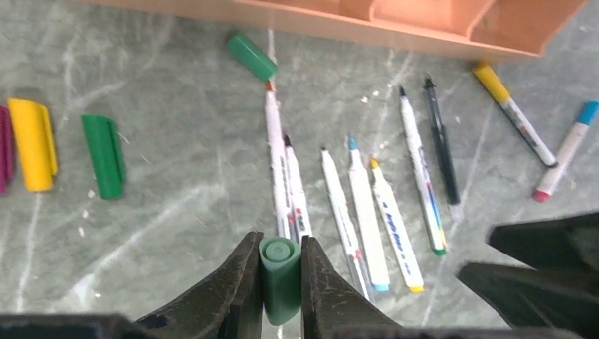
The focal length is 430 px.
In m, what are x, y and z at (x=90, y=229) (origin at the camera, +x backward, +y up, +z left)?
(-0.218, -0.031, 0.107)

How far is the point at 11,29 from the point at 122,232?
0.352 ft

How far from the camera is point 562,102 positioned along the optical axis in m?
0.41

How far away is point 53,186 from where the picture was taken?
8.20 inches

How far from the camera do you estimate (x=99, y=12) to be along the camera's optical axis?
21.4 centimetres

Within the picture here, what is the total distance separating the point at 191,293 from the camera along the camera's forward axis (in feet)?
0.30

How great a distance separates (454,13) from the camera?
11.37 inches

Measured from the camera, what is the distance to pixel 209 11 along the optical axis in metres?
0.22

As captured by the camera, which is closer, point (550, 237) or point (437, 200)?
point (550, 237)

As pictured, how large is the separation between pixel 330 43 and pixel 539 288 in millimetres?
186

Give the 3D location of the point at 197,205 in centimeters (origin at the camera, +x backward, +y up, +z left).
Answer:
(-24.5, -2.1, 5.8)

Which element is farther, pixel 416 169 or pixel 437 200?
pixel 437 200

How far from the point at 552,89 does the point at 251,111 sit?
0.30 metres

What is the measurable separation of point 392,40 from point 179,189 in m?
0.16

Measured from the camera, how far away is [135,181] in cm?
22.7

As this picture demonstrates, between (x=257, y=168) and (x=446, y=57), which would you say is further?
(x=446, y=57)

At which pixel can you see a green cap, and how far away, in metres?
(280, 288), 0.121 metres

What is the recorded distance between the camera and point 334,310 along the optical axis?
8.1 centimetres
